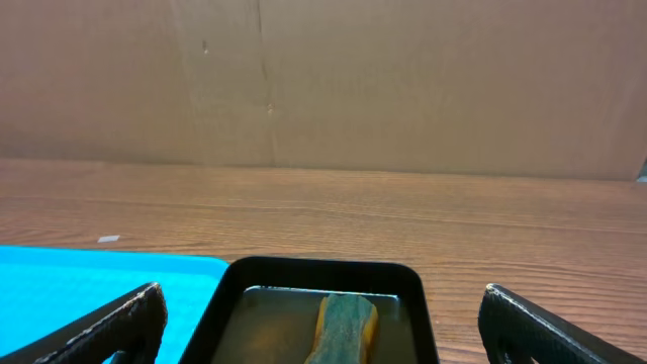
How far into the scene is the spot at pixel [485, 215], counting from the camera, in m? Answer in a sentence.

In this image, the depth of the spot at pixel [485, 215] is roughly 0.481m.

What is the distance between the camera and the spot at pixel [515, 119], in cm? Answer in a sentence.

The spot at pixel [515, 119] sits 56.4cm from the camera.

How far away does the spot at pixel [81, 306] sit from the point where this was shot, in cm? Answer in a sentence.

The spot at pixel [81, 306] is at a depth of 33.0cm.

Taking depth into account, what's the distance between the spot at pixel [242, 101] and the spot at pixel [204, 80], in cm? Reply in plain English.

Straight-line distance, the spot at pixel [242, 101] to the spot at pixel [204, 80]: 7.6cm.

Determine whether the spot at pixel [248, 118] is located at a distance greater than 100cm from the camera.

No.

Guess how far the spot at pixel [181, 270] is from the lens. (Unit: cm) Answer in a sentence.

The camera sees the spot at pixel [181, 270] at a depth of 37.5cm.

